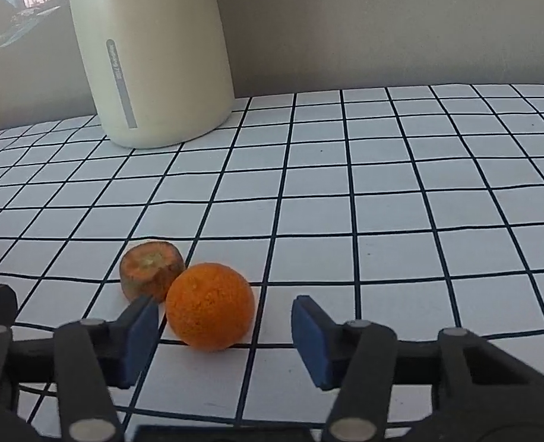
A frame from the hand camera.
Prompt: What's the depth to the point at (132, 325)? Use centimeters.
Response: About 10.3 centimeters.

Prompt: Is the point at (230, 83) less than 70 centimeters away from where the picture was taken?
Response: yes

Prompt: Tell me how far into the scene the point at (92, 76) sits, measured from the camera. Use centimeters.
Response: It's roughly 35.8 centimeters from the lens.

